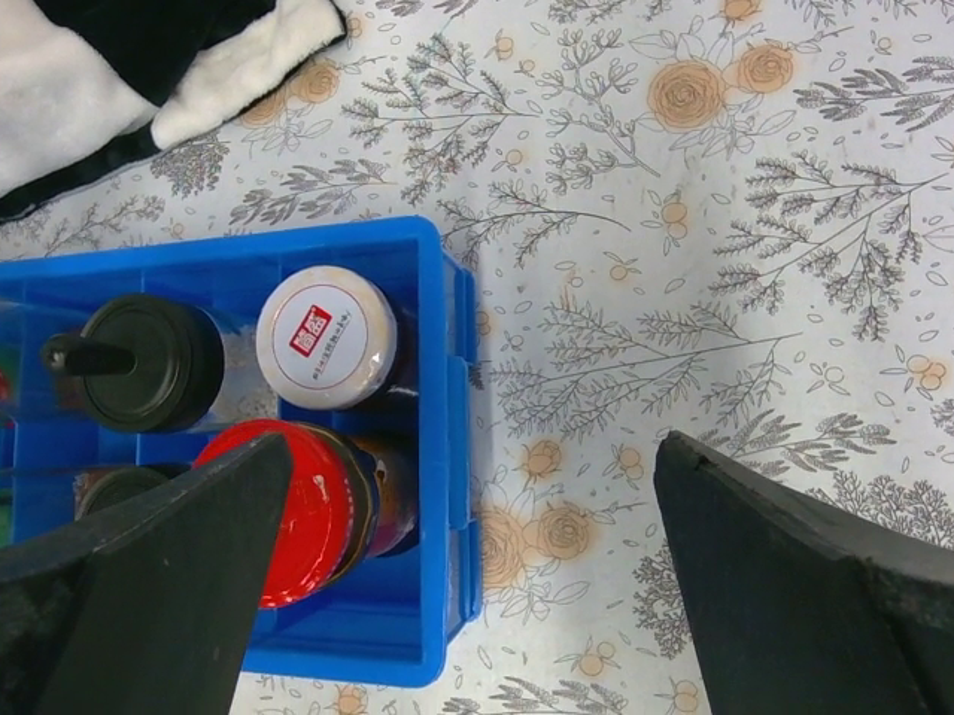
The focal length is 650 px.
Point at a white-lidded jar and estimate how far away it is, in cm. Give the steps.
Position in the image: (337, 353)
Endpoints: (321, 265), (347, 407)
Size in the image = √((347 − 321)² + (407 − 265)²) = 144 px
True size ≈ 6.1 cm
Distance from the camera = focal length × true size / size in the image = 650 × 6.1 / 144 = 27.5 cm
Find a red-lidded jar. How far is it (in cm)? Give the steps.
Position in the image: (349, 513)
Endpoints: (285, 422), (351, 567)
Size in the image = √((351 − 285)² + (567 − 422)²) = 159 px
True size ≈ 6.0 cm
Distance from the camera = focal length × true size / size in the image = 650 × 6.0 / 159 = 24.5 cm
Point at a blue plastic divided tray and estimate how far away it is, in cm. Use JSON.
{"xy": [367, 633], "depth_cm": 30.9}
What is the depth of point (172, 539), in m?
0.09
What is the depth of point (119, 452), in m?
0.41
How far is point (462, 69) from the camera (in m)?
0.38
